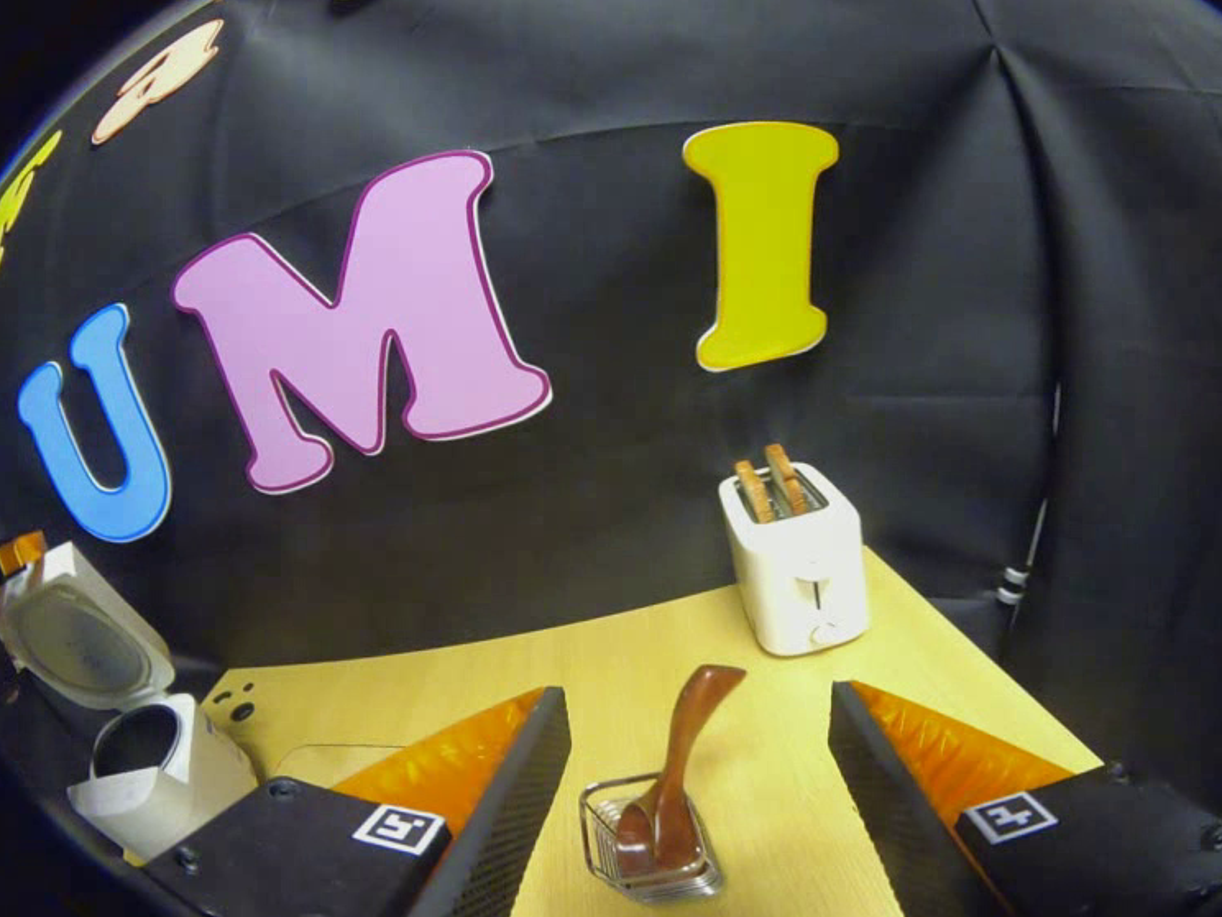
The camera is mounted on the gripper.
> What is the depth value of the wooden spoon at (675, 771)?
29.8cm, roughly.
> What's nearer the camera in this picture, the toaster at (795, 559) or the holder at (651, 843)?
The holder sits closer.
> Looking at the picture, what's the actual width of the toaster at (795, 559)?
roughly 12.8cm
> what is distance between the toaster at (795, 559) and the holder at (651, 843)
About 31.1cm.
